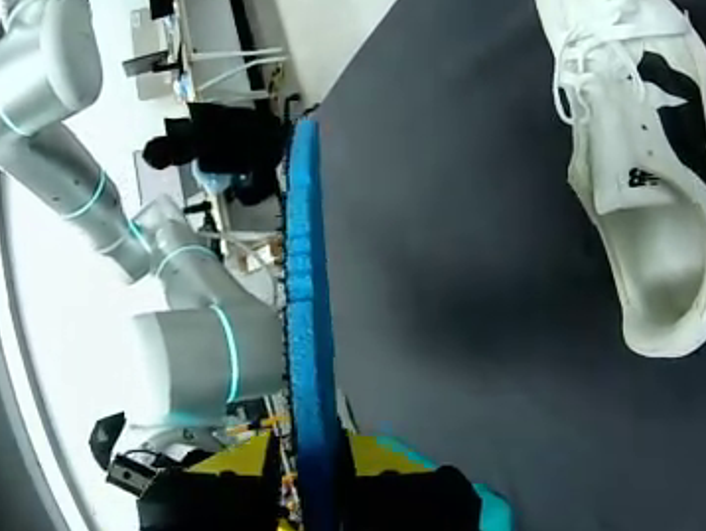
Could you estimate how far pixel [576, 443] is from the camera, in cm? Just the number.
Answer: 37.1
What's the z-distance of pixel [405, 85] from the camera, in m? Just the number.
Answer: 0.511
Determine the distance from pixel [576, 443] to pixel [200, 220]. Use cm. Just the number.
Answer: 312.9
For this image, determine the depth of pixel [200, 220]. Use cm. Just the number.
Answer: 309.7
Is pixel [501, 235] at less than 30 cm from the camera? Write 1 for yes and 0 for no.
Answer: 0
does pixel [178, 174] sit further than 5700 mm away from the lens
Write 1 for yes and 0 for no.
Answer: 0
